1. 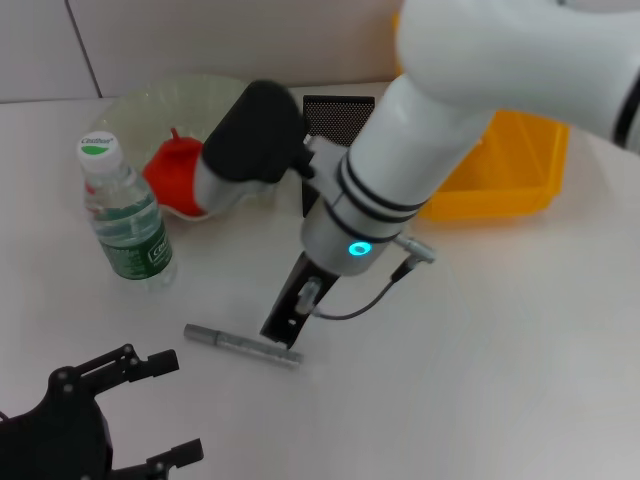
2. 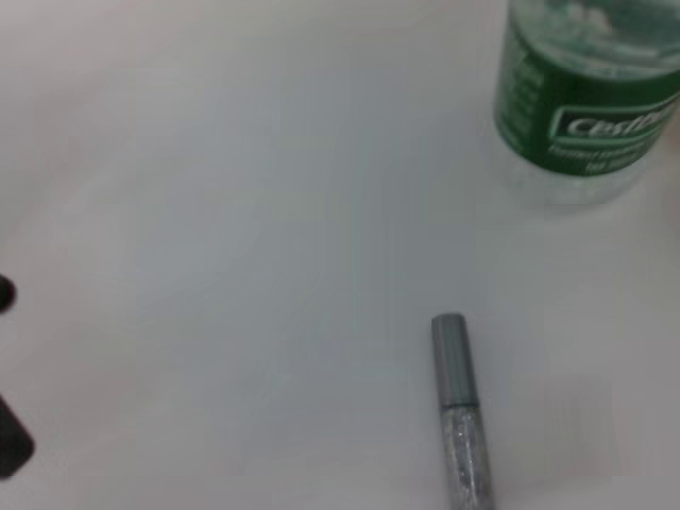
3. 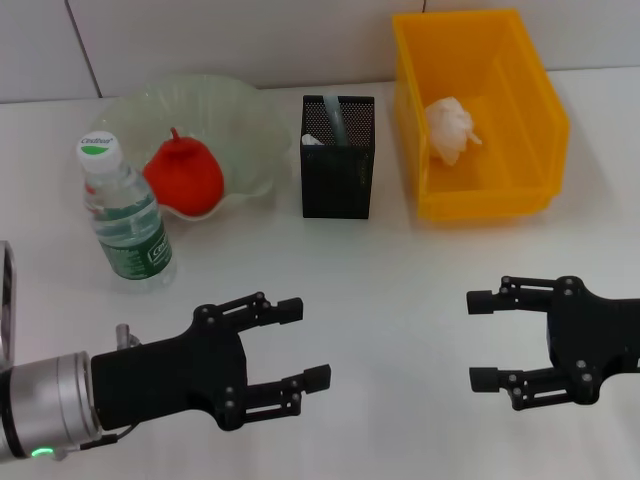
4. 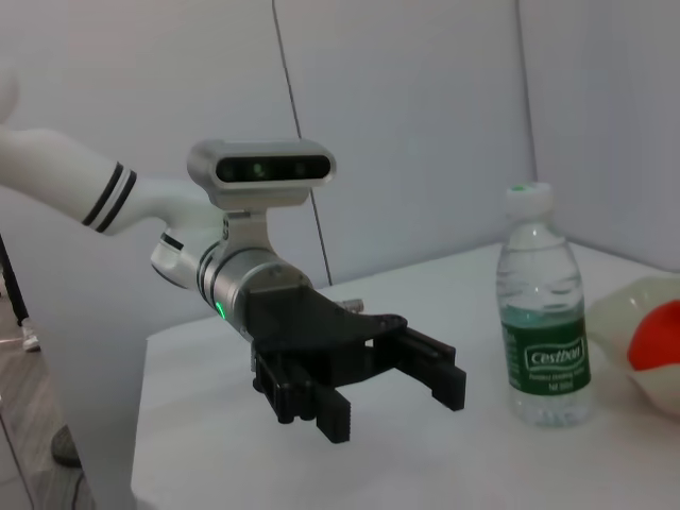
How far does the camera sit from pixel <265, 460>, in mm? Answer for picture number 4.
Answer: 500 mm
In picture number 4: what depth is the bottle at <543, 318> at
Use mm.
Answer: 447 mm
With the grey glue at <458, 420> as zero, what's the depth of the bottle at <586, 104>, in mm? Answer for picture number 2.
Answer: -35 mm
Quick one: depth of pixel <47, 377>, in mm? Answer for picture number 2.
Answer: 251 mm
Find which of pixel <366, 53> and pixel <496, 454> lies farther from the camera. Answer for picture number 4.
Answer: pixel <366, 53>
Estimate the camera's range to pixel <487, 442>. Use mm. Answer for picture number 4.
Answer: 467 mm
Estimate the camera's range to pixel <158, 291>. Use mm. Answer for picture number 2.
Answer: 257 mm
